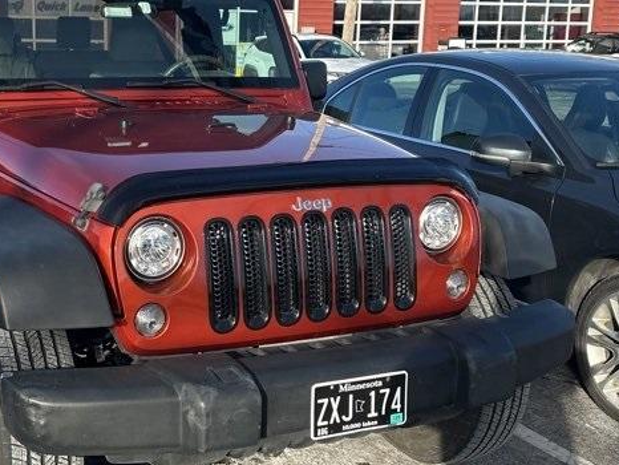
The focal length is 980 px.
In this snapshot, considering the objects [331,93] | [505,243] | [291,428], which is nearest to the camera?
[291,428]

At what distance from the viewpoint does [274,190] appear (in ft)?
9.80

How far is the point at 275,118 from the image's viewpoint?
4038 mm

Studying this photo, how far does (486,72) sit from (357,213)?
2.79m

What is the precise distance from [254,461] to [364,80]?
3381mm

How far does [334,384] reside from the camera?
287cm

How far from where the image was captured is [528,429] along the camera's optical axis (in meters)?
4.53

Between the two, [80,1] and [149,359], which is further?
[80,1]

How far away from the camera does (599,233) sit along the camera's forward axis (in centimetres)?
475

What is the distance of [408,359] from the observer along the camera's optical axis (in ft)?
9.84

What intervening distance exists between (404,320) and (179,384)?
897 millimetres

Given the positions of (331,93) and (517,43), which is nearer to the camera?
(331,93)

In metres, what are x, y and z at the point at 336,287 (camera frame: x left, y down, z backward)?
(-0.08, 0.17, -3.09)

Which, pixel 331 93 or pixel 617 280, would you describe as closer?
pixel 617 280

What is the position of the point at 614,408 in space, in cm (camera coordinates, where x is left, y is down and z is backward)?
(-136, 79, -466)

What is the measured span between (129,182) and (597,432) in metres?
2.67

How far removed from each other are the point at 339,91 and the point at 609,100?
6.66ft

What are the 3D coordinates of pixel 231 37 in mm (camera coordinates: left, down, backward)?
(360, -899, -4496)

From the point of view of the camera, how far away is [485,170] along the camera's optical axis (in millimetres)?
5504

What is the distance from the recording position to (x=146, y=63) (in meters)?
4.25

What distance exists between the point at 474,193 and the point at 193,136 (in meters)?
1.00

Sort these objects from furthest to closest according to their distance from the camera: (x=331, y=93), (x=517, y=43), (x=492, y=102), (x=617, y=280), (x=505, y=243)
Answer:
1. (x=517, y=43)
2. (x=331, y=93)
3. (x=492, y=102)
4. (x=617, y=280)
5. (x=505, y=243)

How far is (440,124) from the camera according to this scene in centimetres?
590
